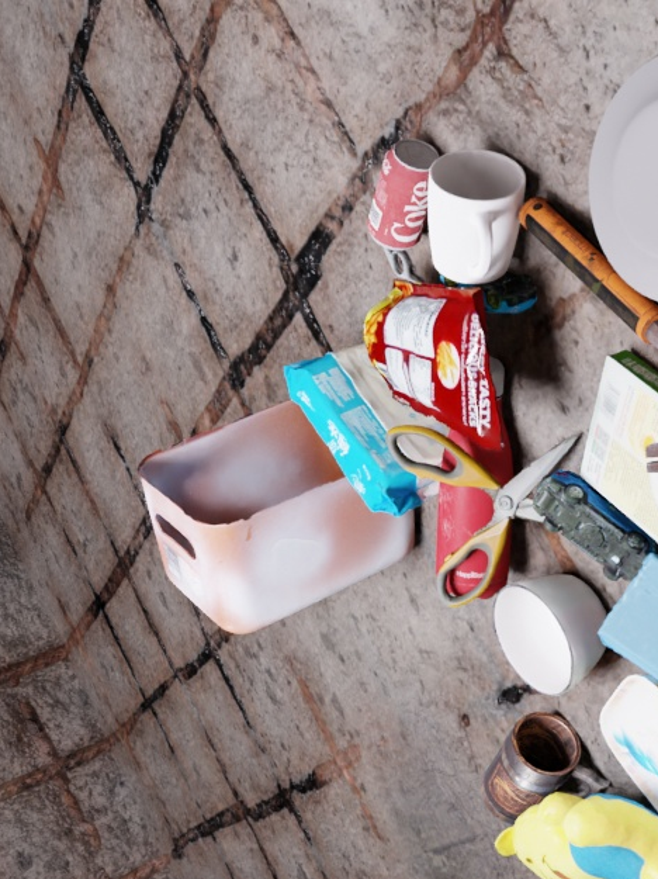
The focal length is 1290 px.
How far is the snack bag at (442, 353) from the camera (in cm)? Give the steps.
Edge pixels: (474, 288), (474, 439)
Real span: about 13.6 cm
Span in pixels = 439 - 288 = 151 px
Distance from the camera = focal length * real span / span in pixels = 1290 * 13.6 / 151 = 116.2 cm
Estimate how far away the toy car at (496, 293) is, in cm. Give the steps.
Edge pixels: (444, 285), (537, 285)
Real span: about 8.3 cm
Span in pixels = 537 - 444 = 93 px
Distance from the camera = focal length * real span / span in pixels = 1290 * 8.3 / 93 = 115.1 cm
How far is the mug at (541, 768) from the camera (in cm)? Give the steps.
Edge pixels: (485, 800), (580, 736)
Real span: about 12.0 cm
Span in pixels = sqrt((580 - 485)^2 + (800 - 736)^2) = 115 px
Distance from the camera = focal length * real span / span in pixels = 1290 * 12.0 / 115 = 134.6 cm
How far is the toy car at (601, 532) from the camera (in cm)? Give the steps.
Edge pixels: (539, 484), (641, 566)
Real span: about 11.6 cm
Span in pixels = sqrt((641 - 539)^2 + (566 - 484)^2) = 131 px
Distance from the camera = focal length * real span / span in pixels = 1290 * 11.6 / 131 = 114.2 cm
